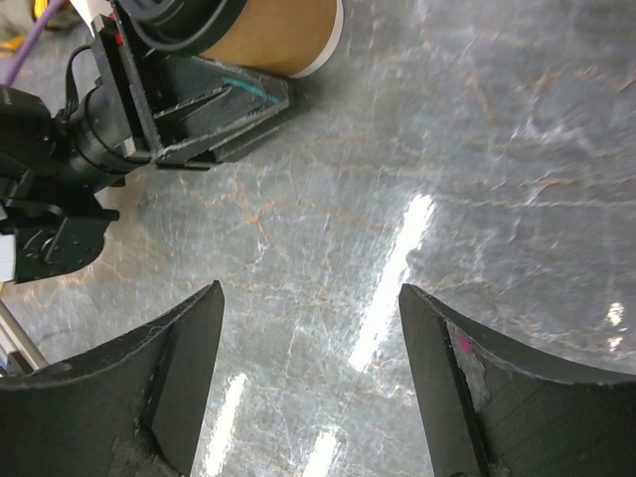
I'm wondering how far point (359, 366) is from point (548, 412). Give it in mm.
My estimate is 186mm.
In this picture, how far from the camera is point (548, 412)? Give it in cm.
Depth: 5.6cm.
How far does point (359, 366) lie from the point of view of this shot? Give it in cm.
Around 23.5cm.
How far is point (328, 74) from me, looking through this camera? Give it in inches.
Somewhere near 9.4in.
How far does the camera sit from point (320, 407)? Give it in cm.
The depth is 25.2cm.
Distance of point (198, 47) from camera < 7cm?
Nope
